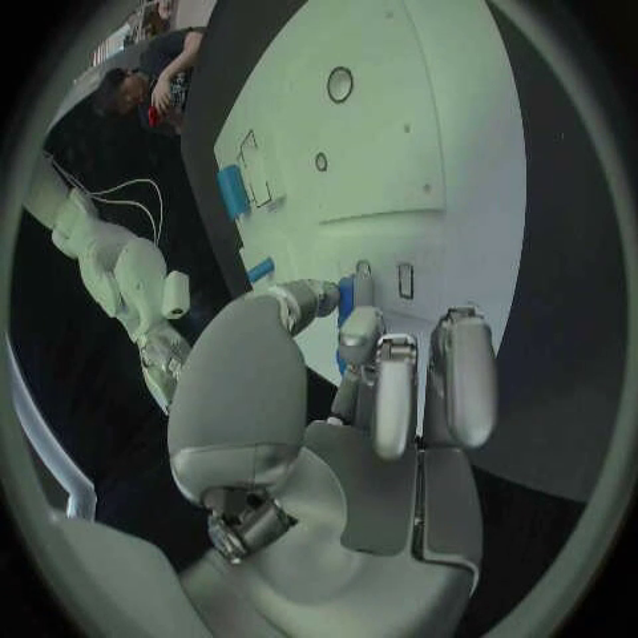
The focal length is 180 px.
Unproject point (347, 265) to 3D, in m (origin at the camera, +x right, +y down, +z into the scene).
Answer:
(0.025, -0.040, 0.158)

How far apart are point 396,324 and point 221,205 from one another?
1.211 ft

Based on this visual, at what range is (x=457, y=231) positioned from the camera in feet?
0.288

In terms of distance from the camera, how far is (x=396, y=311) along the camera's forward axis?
143 millimetres

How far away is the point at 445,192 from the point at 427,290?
0.056m

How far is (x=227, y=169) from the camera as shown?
19.6 cm

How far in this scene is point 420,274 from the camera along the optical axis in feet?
0.377

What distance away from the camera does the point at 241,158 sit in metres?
0.179

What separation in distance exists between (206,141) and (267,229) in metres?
0.247

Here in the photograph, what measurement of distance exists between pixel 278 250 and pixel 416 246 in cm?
17.3

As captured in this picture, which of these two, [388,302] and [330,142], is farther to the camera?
[388,302]

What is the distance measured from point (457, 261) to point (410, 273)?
35 mm

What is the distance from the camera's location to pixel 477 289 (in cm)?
9.2

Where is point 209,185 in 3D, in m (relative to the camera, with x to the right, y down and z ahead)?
(-0.251, -0.245, 0.318)

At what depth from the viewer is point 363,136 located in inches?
3.69

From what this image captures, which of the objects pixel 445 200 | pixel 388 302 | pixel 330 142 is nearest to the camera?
pixel 445 200

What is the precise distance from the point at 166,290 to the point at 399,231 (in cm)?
29.0

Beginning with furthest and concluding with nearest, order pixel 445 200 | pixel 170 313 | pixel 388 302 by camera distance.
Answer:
1. pixel 170 313
2. pixel 388 302
3. pixel 445 200

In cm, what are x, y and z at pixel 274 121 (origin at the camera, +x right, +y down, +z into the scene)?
(-4.6, -16.1, 13.5)

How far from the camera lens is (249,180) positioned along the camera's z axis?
194mm

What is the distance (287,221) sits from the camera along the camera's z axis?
0.192 meters

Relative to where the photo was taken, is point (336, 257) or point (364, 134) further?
point (336, 257)

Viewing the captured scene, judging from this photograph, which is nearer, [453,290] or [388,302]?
[453,290]
